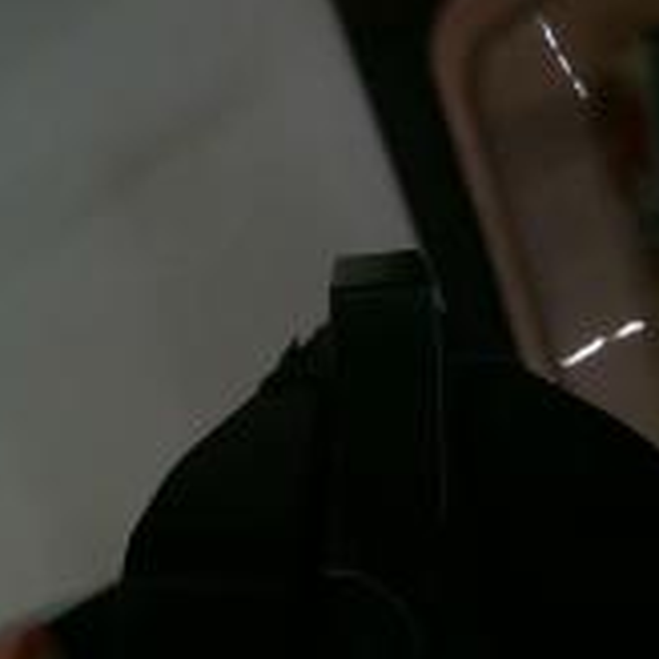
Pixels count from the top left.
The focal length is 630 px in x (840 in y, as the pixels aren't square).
Question: The pink tray near x=560, y=174 — depth?
Answer: Roughly 203 millimeters.

Question: Please report the distance between the lens and the spot at pixel x=10, y=86.
Answer: The spot at pixel x=10, y=86 sits about 225 millimeters away.

Question: Verify: the spot at pixel x=78, y=496 has smaller depth from the camera than the spot at pixel x=508, y=239.
Answer: No

Question: From the camera, how far is the spot at pixel x=472, y=235?
Answer: About 209 millimeters.

Question: Say the depth of the spot at pixel x=231, y=210.
Answer: Close to 220 millimeters.

Question: Give the 3D distance separating the spot at pixel x=472, y=86 and the pink tray near x=560, y=174.
Answer: Looks like 37 millimeters.

Question: Find the distance between the spot at pixel x=472, y=86 and the camera.
Answer: Roughly 199 millimeters from the viewpoint.

